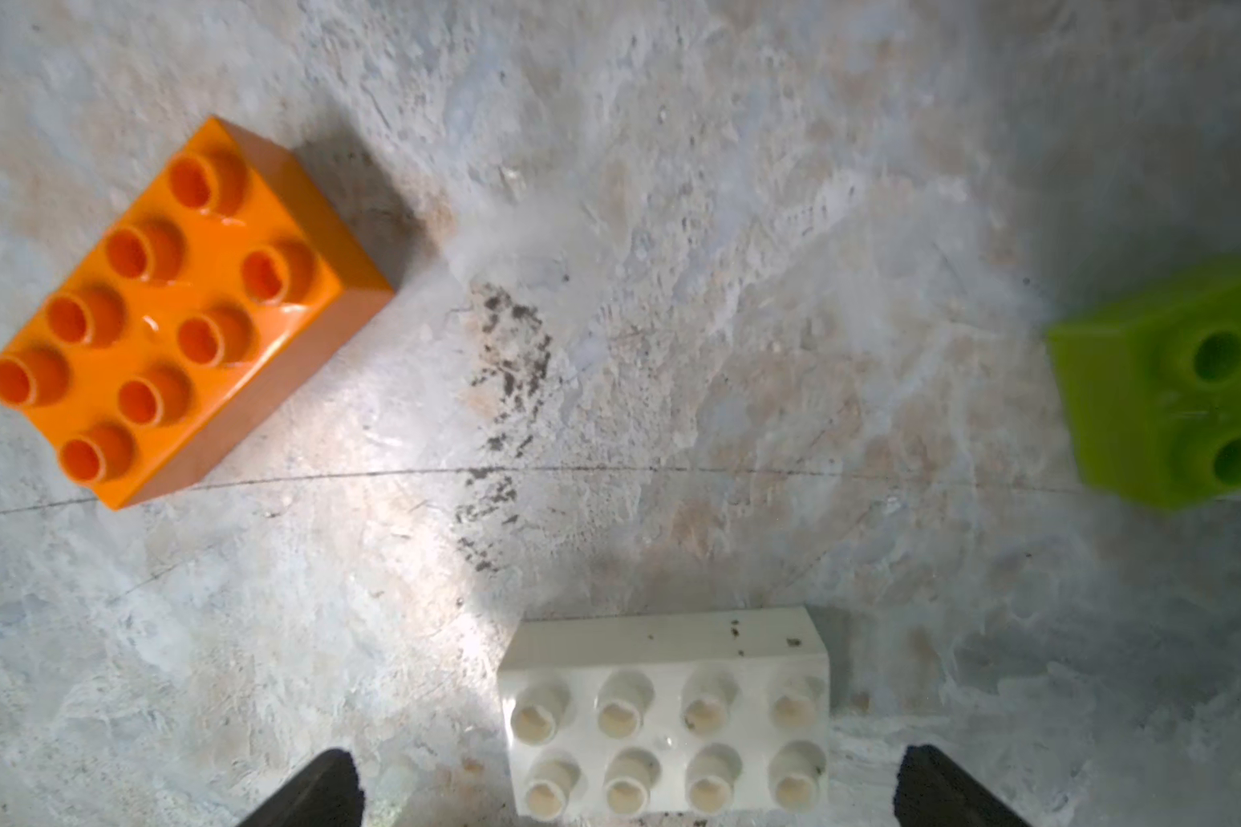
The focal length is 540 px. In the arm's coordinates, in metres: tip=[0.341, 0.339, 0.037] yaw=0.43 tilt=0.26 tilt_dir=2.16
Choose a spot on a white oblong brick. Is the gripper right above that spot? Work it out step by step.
White oblong brick: at (667, 719)
Where the gripper would land: (625, 733)
Error right in the image: about 0.008 m
Error up in the image: about 0.002 m
Image right, in the arm's axes = (cos(yaw), sin(yaw)) = (cos(0.43), sin(0.43)) = (0.909, 0.417)
Image up, in the arm's axes = (-sin(yaw), cos(yaw)) = (-0.417, 0.909)
Move = error right * image right + error up * image up = 0.008 * (0.909, 0.417) + 0.002 * (-0.417, 0.909) = (0.006, 0.005) m
Goal = tip + move = (0.341, 0.339) + (0.006, 0.005) = (0.347, 0.344) m
Length of the move = sqrt(0.006^2 + 0.005^2) = 0.008 m
Lined up (within 0.02 m)? 0.008 < 0.02, so yes
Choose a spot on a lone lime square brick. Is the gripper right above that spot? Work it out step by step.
Lone lime square brick: at (1218, 378)
Where the gripper would land: (625, 733)
Error right in the image: about 0.092 m
Error up in the image: about 0.066 m
Image right, in the arm's axes = (cos(yaw), sin(yaw)) = (cos(0.43), sin(0.43)) = (0.909, 0.417)
Image up, in the arm's axes = (-sin(yaw), cos(yaw)) = (-0.417, 0.909)
Move = error right * image right + error up * image up = 0.092 * (0.909, 0.417) + 0.066 * (-0.417, 0.909) = (0.056, 0.098) m
Goal = tip + move = (0.341, 0.339) + (0.056, 0.098) = (0.397, 0.437) m
Length of the move = sqrt(0.056^2 + 0.098^2) = 0.113 m
Lined up (within 0.02 m)? 0.113 >= 0.02, so no
